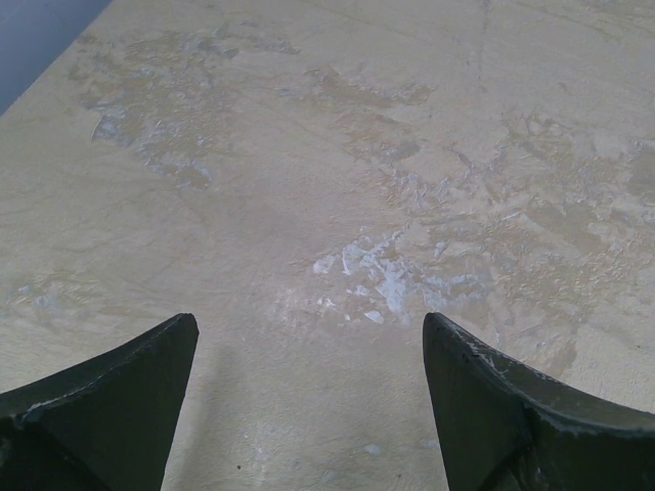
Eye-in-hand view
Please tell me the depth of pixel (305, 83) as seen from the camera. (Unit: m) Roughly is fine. In this image, the depth of pixel (305, 83) is roughly 0.25 meters.
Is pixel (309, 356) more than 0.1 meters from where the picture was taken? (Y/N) Y
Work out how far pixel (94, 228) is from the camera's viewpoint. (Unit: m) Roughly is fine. The distance from the camera to pixel (94, 228) is 0.21 meters.
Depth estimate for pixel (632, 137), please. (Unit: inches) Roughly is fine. Relative to the camera, pixel (632, 137) sits at a depth of 10 inches.
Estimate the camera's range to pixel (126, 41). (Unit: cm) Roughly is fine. In this image, the depth of pixel (126, 41) is roughly 27 centimeters.
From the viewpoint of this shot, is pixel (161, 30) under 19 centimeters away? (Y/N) N
